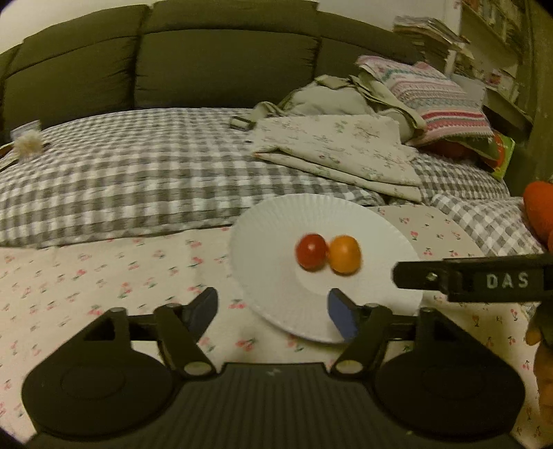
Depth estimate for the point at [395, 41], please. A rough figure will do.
about 74 cm
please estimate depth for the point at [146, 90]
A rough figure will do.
about 63 cm
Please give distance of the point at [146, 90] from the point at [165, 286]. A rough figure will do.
about 68 cm
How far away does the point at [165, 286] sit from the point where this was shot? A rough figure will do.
about 25 cm
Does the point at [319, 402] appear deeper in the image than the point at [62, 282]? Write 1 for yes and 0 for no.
0
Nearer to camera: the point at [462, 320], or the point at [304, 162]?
the point at [462, 320]
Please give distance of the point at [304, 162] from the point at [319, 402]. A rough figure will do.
about 36 cm
